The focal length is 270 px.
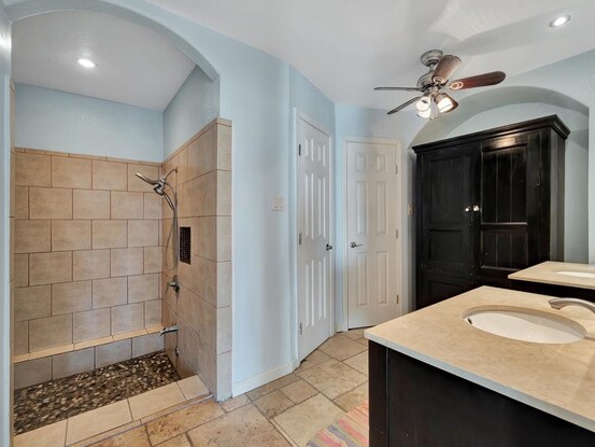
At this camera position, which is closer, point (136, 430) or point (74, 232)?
point (136, 430)

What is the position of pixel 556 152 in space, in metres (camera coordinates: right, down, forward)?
(2.03, -0.56, 2.06)

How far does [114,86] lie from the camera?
94.0 inches

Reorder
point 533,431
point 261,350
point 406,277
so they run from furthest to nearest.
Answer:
point 406,277, point 261,350, point 533,431

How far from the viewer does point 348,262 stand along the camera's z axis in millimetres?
2783

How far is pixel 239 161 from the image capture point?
1.80 meters

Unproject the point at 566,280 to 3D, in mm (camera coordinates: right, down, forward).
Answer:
(1462, 309, 1431)

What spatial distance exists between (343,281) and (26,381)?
2.74m

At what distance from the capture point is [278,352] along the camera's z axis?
6.48 ft

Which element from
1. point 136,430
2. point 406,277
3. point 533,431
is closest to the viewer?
point 533,431

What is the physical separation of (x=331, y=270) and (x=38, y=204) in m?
2.65

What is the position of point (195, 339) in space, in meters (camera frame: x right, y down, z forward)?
(-0.75, 0.86, 2.02)

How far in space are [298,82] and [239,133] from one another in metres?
0.78

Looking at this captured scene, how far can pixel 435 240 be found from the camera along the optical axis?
2.69m

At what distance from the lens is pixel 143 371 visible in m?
2.39

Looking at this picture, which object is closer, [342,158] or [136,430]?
[136,430]

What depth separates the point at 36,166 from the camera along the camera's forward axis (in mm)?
2362

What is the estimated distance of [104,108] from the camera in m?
2.64

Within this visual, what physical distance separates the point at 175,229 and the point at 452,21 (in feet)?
8.45

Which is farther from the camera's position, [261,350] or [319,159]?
[319,159]

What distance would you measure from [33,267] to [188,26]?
7.59 ft

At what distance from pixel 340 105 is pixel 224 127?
1543mm

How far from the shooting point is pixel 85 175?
2.55m
